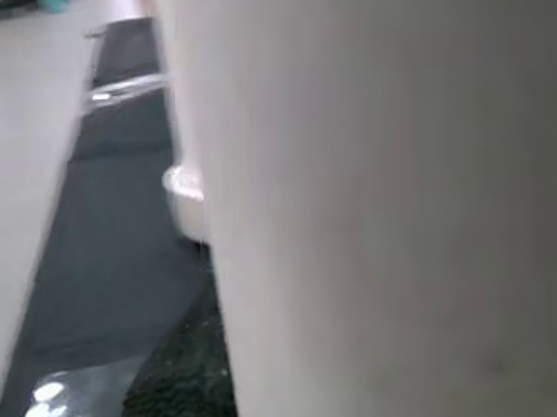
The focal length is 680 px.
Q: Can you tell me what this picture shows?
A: It is a blurry close view of a large plain pale surface, with a long dark strip, a small white rounded object and a dark speckled patch beside it.
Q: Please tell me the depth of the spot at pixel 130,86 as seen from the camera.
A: Approximately 54.9 cm
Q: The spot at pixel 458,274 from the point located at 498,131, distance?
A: Approximately 1.2 cm
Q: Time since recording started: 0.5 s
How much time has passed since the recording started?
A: 0.5 seconds have passed since the recording started.
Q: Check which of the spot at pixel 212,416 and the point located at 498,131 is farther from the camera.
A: The spot at pixel 212,416
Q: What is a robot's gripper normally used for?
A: It is normally used for grasping and moving objects.
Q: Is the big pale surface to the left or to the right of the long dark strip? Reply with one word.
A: Right
